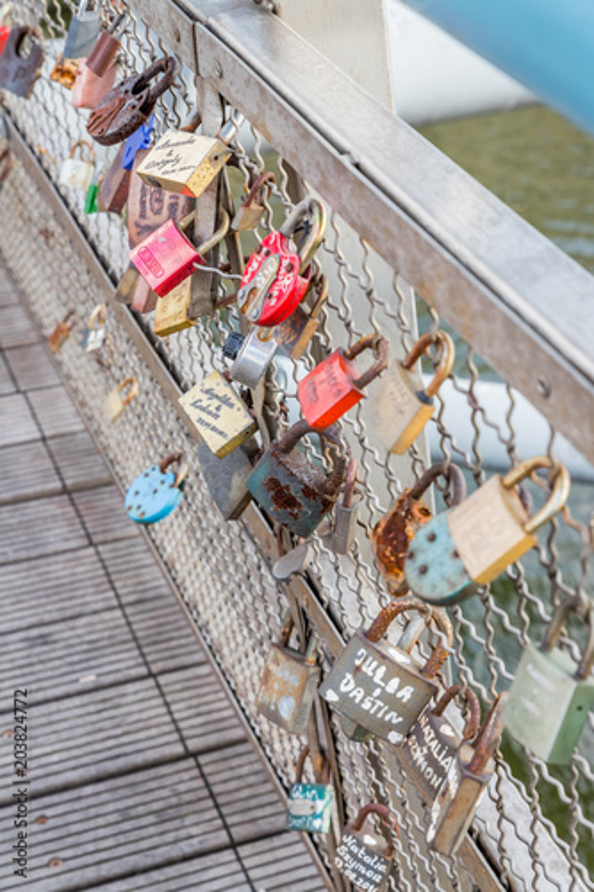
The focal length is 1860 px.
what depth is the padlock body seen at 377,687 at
Estimated at 90.7 cm.
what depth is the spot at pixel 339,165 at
Estimated at 83.9 cm.
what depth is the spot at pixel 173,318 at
Estimated at 104.2 cm.
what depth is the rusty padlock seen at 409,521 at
Estimated at 86.1 cm.
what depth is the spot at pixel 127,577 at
Estimated at 154.9 cm.
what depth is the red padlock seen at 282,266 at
Estimated at 90.6 cm.
